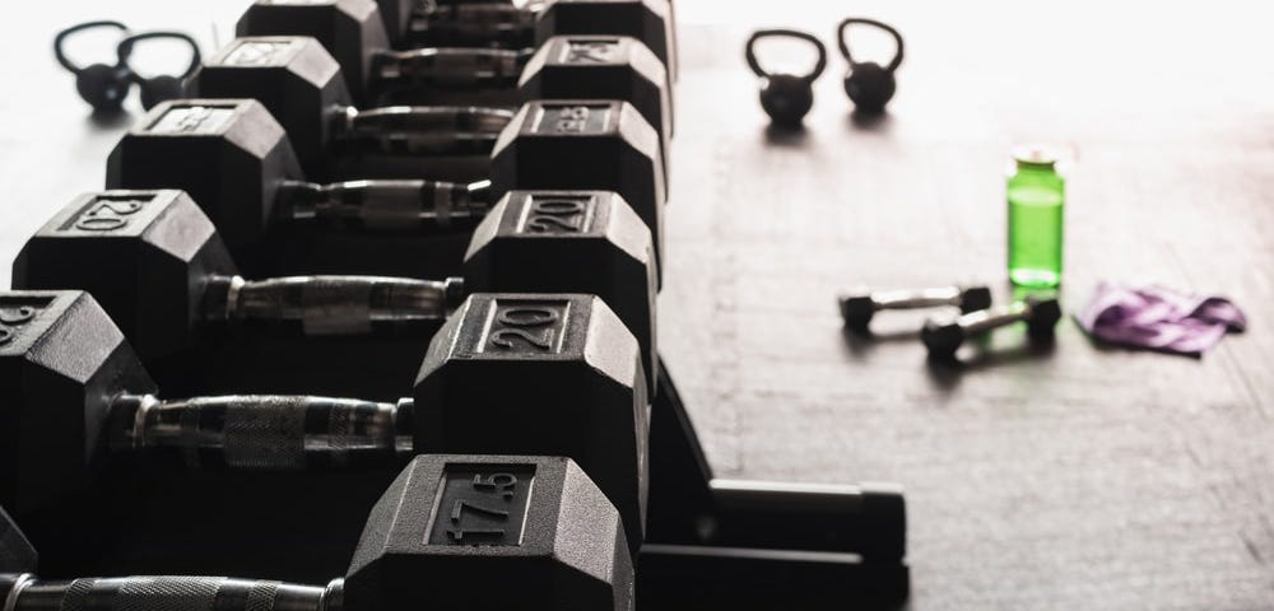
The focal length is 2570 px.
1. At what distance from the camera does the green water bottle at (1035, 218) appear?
I'd say 393.6 cm.
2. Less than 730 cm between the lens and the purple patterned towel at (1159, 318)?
Yes.
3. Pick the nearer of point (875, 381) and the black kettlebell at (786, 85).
The closer one is point (875, 381).
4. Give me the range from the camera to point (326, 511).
I'd say 217.1 cm.
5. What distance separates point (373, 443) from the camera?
Roughly 213.1 cm from the viewpoint.
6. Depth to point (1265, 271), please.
About 393.4 cm from the camera.
